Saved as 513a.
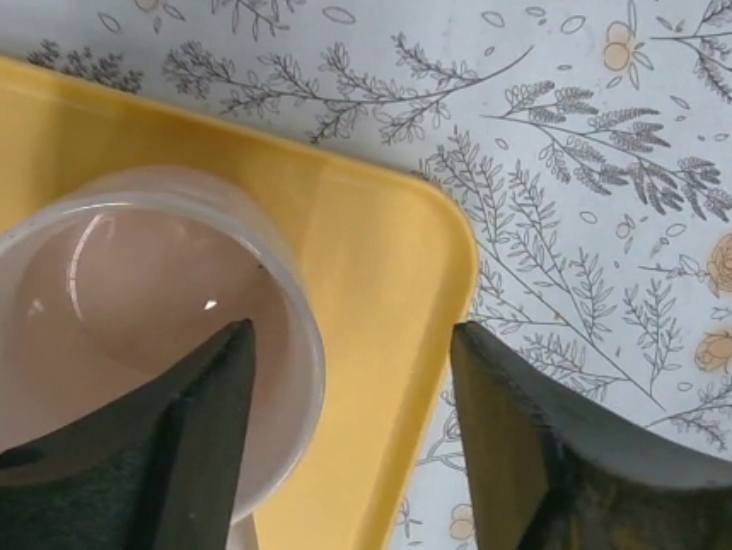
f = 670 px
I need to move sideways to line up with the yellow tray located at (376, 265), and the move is 0.8 centimeters right.
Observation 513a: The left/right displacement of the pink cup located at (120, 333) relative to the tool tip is 8.3 centimeters left.
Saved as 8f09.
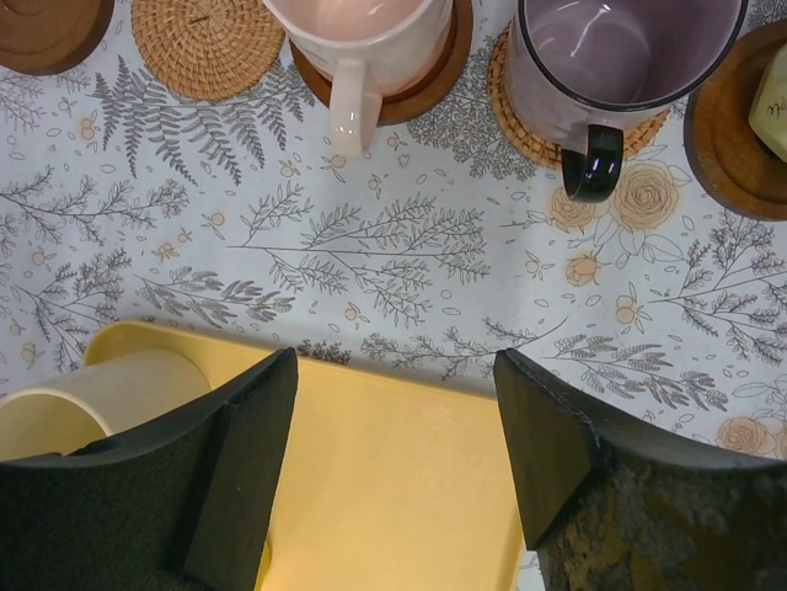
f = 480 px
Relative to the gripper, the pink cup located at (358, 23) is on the left.
